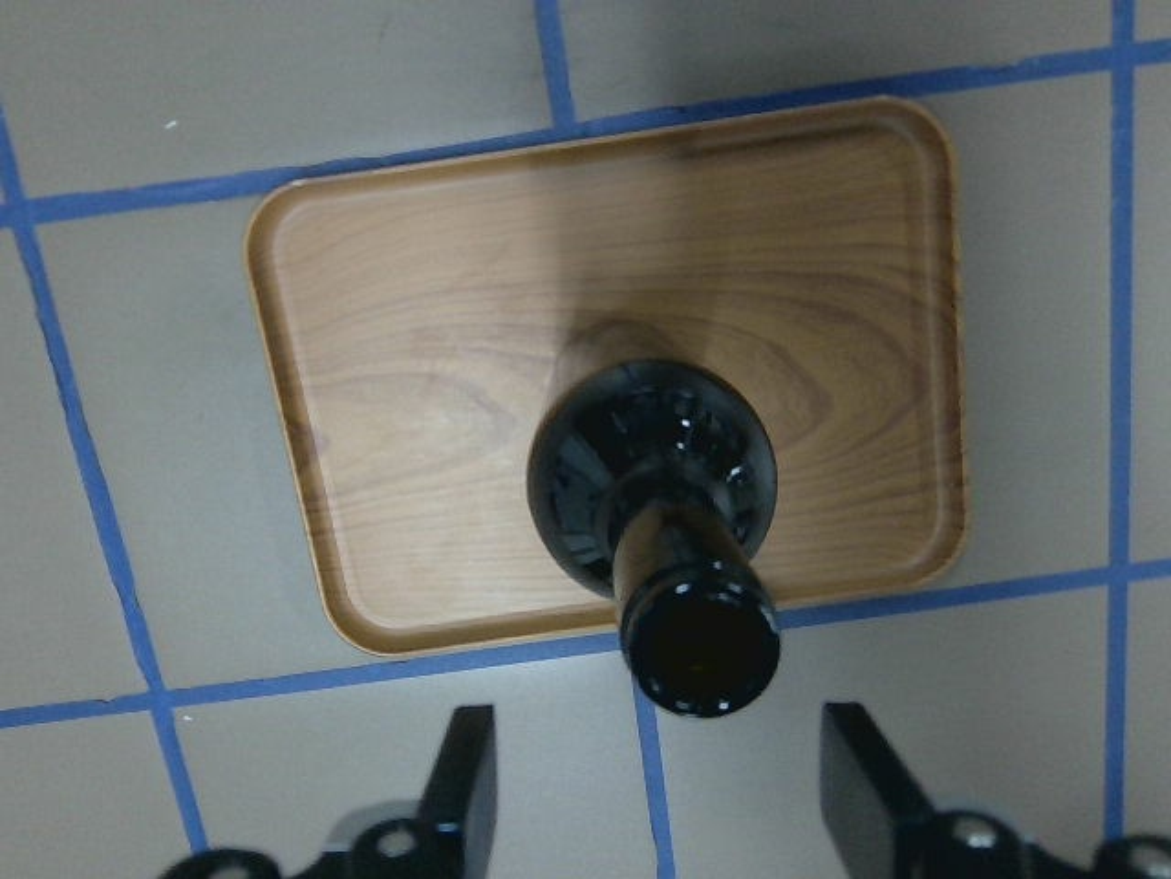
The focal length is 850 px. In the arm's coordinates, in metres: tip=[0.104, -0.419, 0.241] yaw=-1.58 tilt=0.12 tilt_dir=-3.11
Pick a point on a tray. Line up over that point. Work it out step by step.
Tray: pixel (782, 242)
Going straight down, the gripper lands at: (614, 447)
Gap right in the picture ~ 0.075 m
Gap up in the picture ~ 0.094 m
Picture right, in the arm's axes = (cos(yaw), sin(yaw)) = (cos(-1.58), sin(-1.58)) = (-0.009, -1.000)
Picture up, in the arm's axes = (-sin(yaw), cos(yaw)) = (1.000, -0.009)
Move = gap right * picture right + gap up * picture up = 0.075 * (-0.009, -1.000) + 0.094 * (1.000, -0.009) = (0.093, -0.076) m
Goal = tip + move = (0.104, -0.419) + (0.093, -0.076) = (0.197, -0.495) m
Length of the move = sqrt(0.093**2 + (-0.076)**2) = 0.120 m
Lined up already (within 0.02 m)? 0.120 >= 0.02, so no
